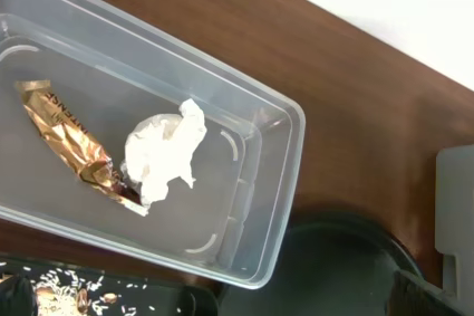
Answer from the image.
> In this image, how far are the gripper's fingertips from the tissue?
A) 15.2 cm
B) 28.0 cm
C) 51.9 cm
B
